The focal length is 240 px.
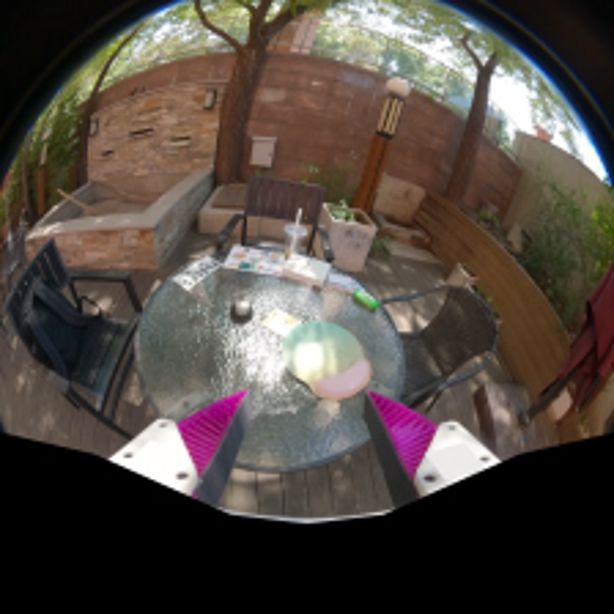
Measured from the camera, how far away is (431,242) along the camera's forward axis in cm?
323.9

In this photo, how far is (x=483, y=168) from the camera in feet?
9.604

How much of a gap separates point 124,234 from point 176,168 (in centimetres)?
190.1

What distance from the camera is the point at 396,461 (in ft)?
0.261

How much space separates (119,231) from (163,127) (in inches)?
83.39

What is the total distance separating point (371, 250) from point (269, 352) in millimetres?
2500

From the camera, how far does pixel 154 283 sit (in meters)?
1.635

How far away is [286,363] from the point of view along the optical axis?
1.887 ft

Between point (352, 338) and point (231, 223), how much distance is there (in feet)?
3.219

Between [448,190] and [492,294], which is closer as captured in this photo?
[492,294]

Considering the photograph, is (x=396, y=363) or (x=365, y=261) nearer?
(x=396, y=363)

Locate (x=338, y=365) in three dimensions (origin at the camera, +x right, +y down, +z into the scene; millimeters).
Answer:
(79, 152, 597)

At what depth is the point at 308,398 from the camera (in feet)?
1.698

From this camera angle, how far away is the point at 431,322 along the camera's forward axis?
4.021ft

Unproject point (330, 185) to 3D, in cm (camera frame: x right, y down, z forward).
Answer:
(34.3, -181.4, 326.3)

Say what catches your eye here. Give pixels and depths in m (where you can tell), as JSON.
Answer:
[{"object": "round glass counter", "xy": [206, 371]}, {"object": "stone bench", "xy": [138, 220], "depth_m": 1.471}, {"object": "white planter", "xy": [352, 239], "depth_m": 2.076}]

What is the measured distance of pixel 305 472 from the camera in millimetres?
926

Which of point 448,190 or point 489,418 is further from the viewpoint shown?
point 448,190
